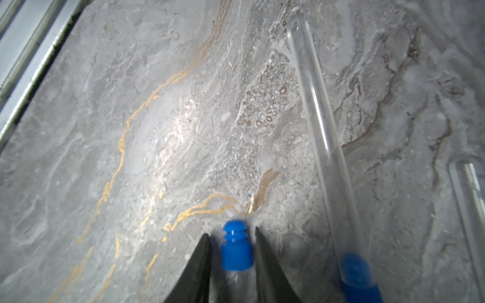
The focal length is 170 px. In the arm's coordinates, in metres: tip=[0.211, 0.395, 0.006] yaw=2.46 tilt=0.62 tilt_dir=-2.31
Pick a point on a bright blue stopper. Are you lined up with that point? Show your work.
Bright blue stopper: at (236, 252)
Spot straight below the gripper: (236, 245)
Offset right in the picture ≈ 0.001 m
Offset up in the picture ≈ -0.001 m
Picture right, in the arm's axes = (cos(yaw), sin(yaw)) = (cos(2.46), sin(2.46)) = (-0.777, 0.630)
Picture up, in the arm's axes = (-sin(yaw), cos(yaw)) = (-0.630, -0.777)
Move = offset right * picture right + offset up * picture up = 0.001 * (-0.777, 0.630) + (-0.001) * (-0.630, -0.777) = (0.000, 0.001) m
Goal = tip + move = (0.211, 0.395) + (0.000, 0.001) = (0.211, 0.396) m
Length of the move = sqrt(0.000^2 + 0.001^2) = 0.001 m
Lined up (within 0.02 m)? 0.001 < 0.02, so yes
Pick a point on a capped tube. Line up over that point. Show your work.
Capped tube: at (322, 131)
Spot straight below the gripper: (236, 245)
Offset right in the picture ≈ 0.054 m
Offset up in the picture ≈ 0.062 m
Picture right, in the arm's axes = (cos(yaw), sin(yaw)) = (cos(2.46), sin(2.46)) = (-0.777, 0.630)
Picture up, in the arm's axes = (-sin(yaw), cos(yaw)) = (-0.630, -0.777)
Move = offset right * picture right + offset up * picture up = 0.054 * (-0.777, 0.630) + 0.062 * (-0.630, -0.777) = (-0.081, -0.014) m
Goal = tip + move = (0.211, 0.395) + (-0.081, -0.014) = (0.130, 0.381) m
Length of the move = sqrt((-0.081)^2 + (-0.014)^2) = 0.082 m
Lined up before moving (within 0.02 m)? 0.082 >= 0.02, so no
